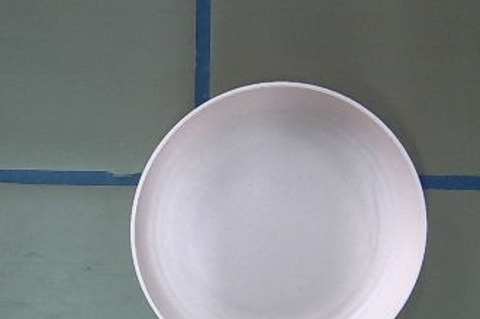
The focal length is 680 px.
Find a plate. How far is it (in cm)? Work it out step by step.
Pixel: (280, 226)
Edges: (131, 229), (427, 229)
Span in the image = 427 − 131 = 296 px
True span ≈ 19.5 cm
Distance from the camera = focal length × true span ÷ span in the image = 680 × 19.5 ÷ 296 = 44.8 cm
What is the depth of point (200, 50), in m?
0.45
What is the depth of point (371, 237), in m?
0.47
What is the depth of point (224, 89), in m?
0.46
